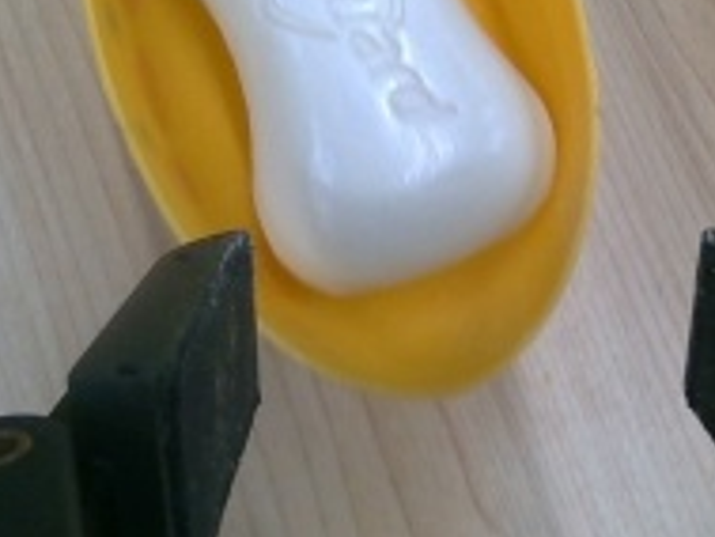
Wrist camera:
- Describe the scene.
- A white, curved bar of soap with raised or engraved lettering rests in a yellow oval dish. The dish sits on a light wood-grain surface. Dark gripper jaws appear at the left and right edges of the view.
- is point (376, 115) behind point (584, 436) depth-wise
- No.
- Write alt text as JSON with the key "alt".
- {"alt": "A white bar of soap in a yellow oval dish on a light wood-grain surface, with dark gripper jaws at the edges."}
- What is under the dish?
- A light wood-grain surface
